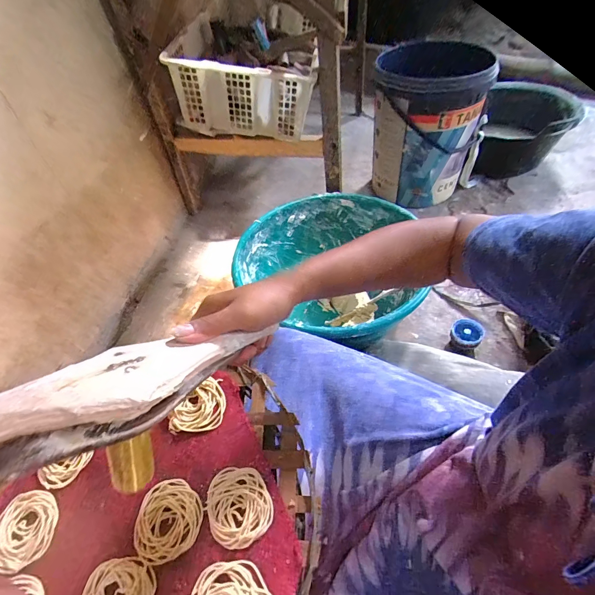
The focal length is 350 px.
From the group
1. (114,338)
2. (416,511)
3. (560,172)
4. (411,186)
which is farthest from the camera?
(560,172)

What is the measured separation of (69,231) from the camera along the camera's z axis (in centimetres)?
71.9

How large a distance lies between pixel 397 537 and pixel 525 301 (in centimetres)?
30.2

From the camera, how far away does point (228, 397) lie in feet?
1.441

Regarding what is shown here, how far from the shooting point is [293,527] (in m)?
0.344

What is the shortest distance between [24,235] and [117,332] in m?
0.294

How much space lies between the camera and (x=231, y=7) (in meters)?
1.050

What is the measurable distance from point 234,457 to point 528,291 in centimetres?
34.6

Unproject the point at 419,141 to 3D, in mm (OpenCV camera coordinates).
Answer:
(320, -410, 907)

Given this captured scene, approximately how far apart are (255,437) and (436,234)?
318 mm

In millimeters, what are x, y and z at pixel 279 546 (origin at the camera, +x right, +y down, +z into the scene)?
(-18, 242, 335)

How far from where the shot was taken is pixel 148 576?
336mm

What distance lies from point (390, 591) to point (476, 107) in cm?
106.7

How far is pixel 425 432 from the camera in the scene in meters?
0.461

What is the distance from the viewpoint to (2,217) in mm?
589

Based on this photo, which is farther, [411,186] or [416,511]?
[411,186]

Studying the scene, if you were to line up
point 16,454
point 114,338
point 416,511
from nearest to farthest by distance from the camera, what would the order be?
point 16,454
point 416,511
point 114,338

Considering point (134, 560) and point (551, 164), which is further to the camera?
point (551, 164)

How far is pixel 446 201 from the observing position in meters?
1.109

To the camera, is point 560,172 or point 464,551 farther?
point 560,172

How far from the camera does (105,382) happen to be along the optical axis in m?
0.237

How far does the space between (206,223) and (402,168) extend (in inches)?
24.58

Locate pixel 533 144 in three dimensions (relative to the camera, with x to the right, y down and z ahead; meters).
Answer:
(0.735, -0.477, 1.078)
